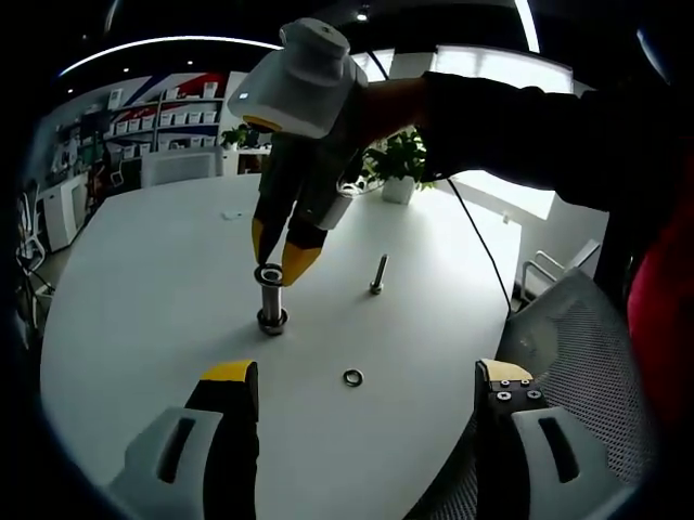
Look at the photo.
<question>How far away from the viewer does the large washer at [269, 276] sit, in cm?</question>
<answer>20 centimetres</answer>
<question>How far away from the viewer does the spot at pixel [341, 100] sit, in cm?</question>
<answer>11 centimetres</answer>
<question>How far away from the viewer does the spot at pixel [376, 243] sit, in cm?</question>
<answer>51 centimetres</answer>
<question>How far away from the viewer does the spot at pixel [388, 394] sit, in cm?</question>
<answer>19 centimetres</answer>
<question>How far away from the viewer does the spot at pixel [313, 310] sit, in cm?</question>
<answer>28 centimetres</answer>
